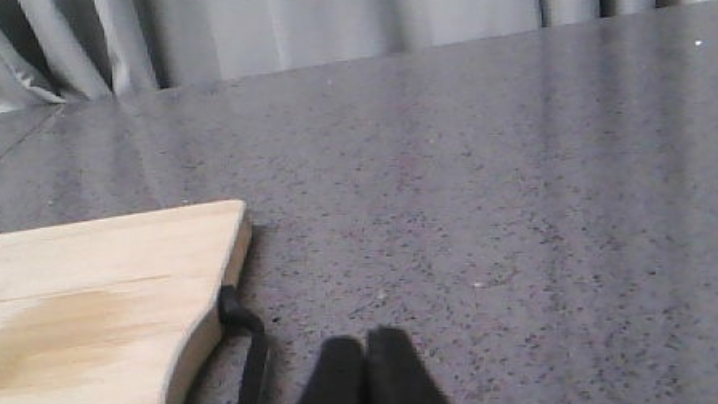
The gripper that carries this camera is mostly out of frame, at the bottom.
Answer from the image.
1. How far is the damp stain near (50,339) beyond where the jaws currently end, along the gripper axis in m? Leave out the unit.
0.157
2. How much left-right adjustment before the fingers are lined up with the damp stain near (50,339) in m? Leave out the unit. Count left as positive.
+0.116
